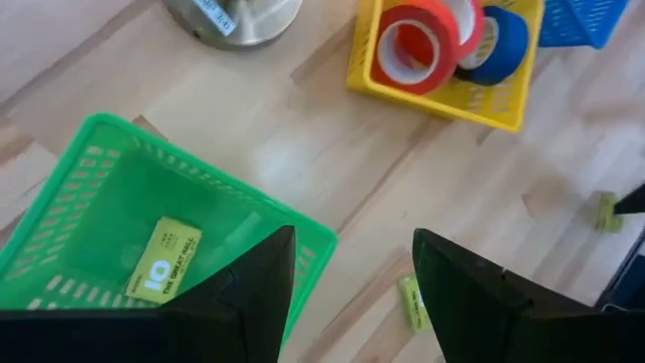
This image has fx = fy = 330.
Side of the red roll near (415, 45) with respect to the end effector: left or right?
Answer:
Right
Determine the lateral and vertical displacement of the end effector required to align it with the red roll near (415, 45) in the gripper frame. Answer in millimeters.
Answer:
53 mm right / 69 mm up
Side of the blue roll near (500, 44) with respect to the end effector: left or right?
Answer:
Right
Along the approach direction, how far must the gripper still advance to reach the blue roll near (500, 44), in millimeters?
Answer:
180 mm
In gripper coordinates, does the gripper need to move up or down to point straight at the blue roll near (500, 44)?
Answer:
Up
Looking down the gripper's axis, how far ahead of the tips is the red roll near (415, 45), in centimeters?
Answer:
15.3 cm
